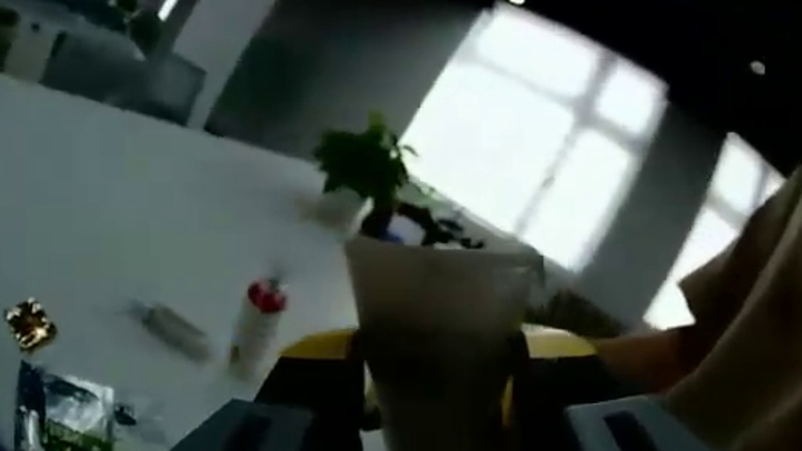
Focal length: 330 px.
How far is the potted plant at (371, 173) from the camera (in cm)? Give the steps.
True size ≈ 33.3 cm
Endpoints: (322, 135), (398, 194)
Size in pixels = √((398 - 322)² + (194 - 135)²) = 96 px
Distance from the camera = focal length · true size / size in pixels = 330 · 33.3 / 96 = 114.5 cm
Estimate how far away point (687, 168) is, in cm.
193.2
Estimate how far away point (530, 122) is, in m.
2.33
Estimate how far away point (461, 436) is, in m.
0.10
